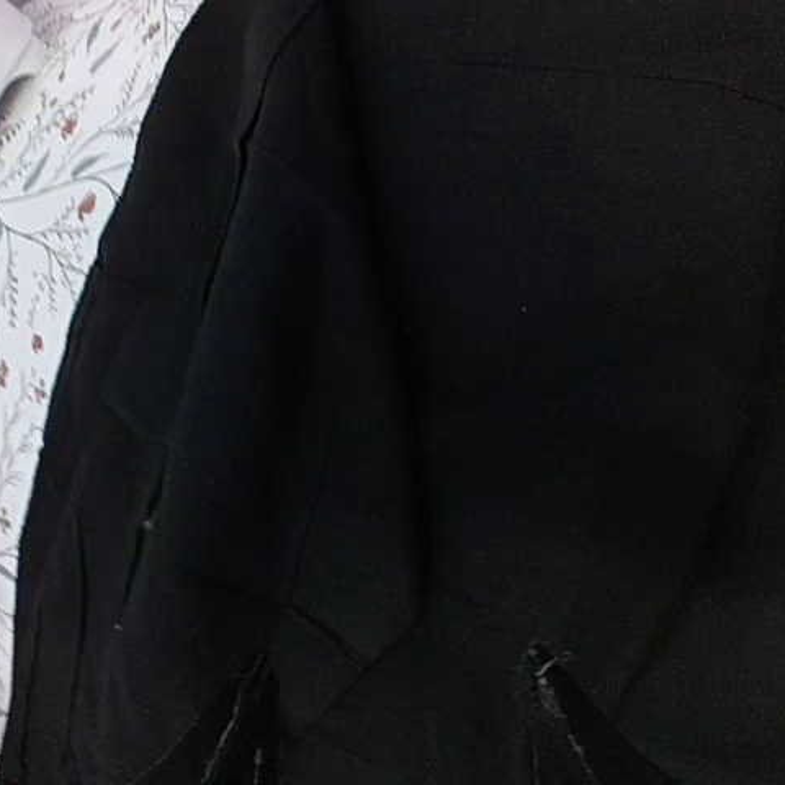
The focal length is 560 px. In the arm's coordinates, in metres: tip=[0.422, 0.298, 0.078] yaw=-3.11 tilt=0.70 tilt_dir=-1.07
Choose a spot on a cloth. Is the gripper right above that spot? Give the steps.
Cloth: pixel (488, 342)
Where the gripper would land: (469, 608)
Error right in the picture ~ 0.008 m
Error up in the picture ~ 0.075 m
Picture right, in the arm's axes = (cos(yaw), sin(yaw)) = (cos(-3.11), sin(-3.11)) = (-1.000, -0.032)
Picture up, in the arm's axes = (-sin(yaw), cos(yaw)) = (0.032, -1.000)
Move = error right * picture right + error up * picture up = 0.008 * (-1.000, -0.032) + 0.075 * (0.032, -1.000) = (-0.006, -0.075) m
New position = tip + move = (0.422, 0.298) + (-0.006, -0.075) = (0.416, 0.223) m
Length of the move = sqrt((-0.006)**2 + (-0.075)**2) = 0.075 m
Lined up (within 0.02 m)? 0.075 >= 0.02, so no
